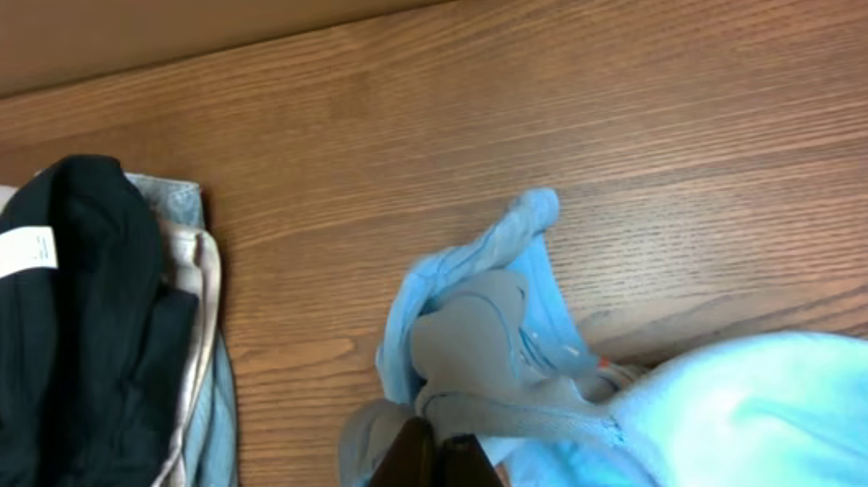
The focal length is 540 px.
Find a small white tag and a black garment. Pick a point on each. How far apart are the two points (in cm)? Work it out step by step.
Small white tag: at (25, 245), depth ≈ 29.7 cm
Black garment: at (50, 351), depth ≈ 27.6 cm
Gap in the image plane ≈ 6.2 cm
Depth gap = 29.7 - 27.6 = 2.1 cm
Distance = √(gap in the image plane² + depth gap²) = √(6.2² + 2.1²) = 6.5 cm
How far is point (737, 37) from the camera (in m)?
0.382
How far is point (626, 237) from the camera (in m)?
0.378
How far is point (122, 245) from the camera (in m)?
0.335
